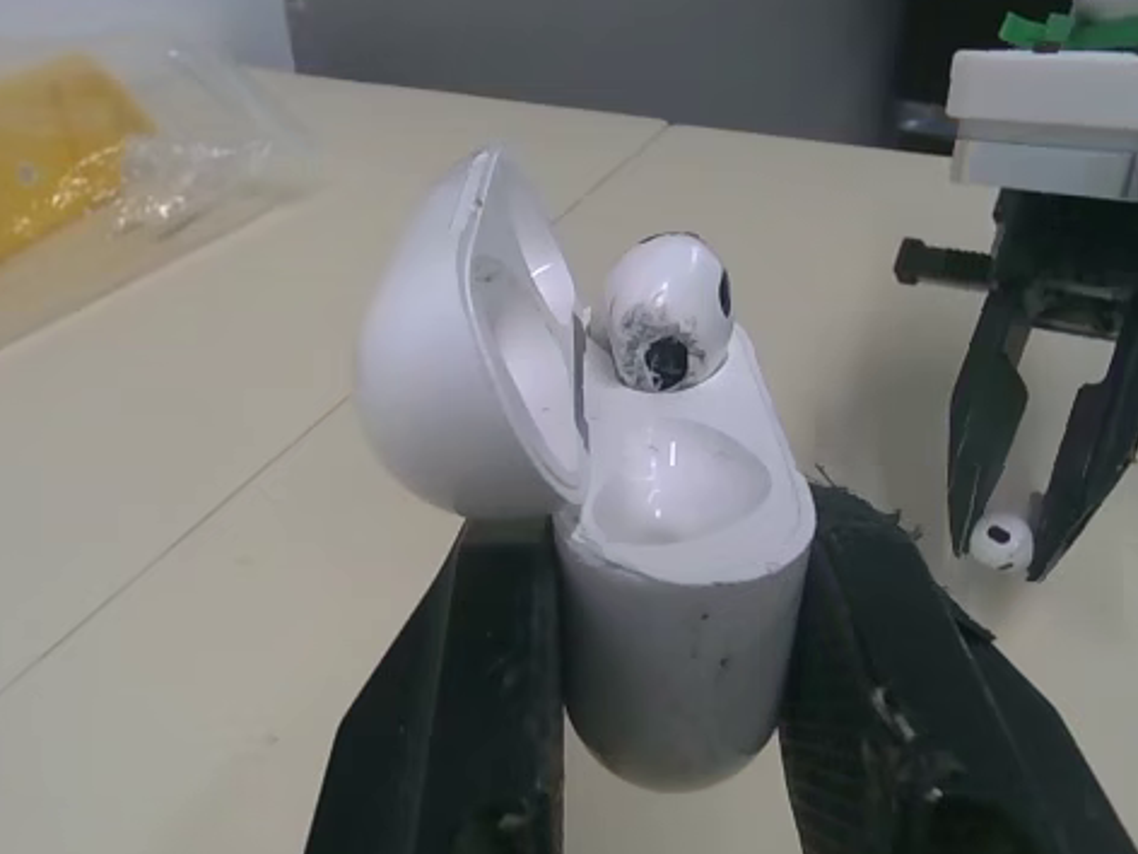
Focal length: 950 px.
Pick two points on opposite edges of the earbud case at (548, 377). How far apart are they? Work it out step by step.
True size ≈ 4.9 cm
Endpoints: (424, 204), (779, 697)
Size in the image = √((779 - 424)² + (697 - 204)²) = 608 px
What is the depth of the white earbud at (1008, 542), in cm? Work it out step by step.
True size ≈ 1.4 cm
Endpoints: (970, 542), (1033, 542)
Size in the image = 1033 - 970 = 63 px
Depth = focal length · true size / size in the image = 950 · 1.4 / 63 = 21.1 cm
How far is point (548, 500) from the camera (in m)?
0.072
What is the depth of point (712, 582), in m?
0.067
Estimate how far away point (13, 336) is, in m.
0.402
